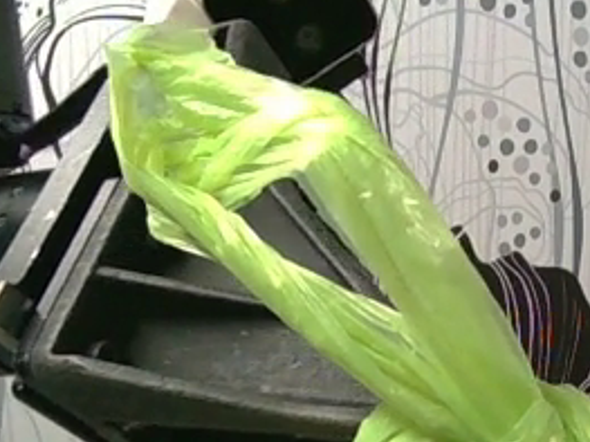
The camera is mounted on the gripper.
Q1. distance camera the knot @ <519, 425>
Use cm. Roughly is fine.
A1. 11cm

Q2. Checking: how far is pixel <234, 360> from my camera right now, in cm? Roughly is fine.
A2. 17cm

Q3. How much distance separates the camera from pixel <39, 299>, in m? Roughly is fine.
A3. 0.20m

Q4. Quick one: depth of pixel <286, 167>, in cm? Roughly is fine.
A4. 13cm

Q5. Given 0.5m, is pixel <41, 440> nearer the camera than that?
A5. no

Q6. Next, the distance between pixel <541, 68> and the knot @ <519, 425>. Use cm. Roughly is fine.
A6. 62cm

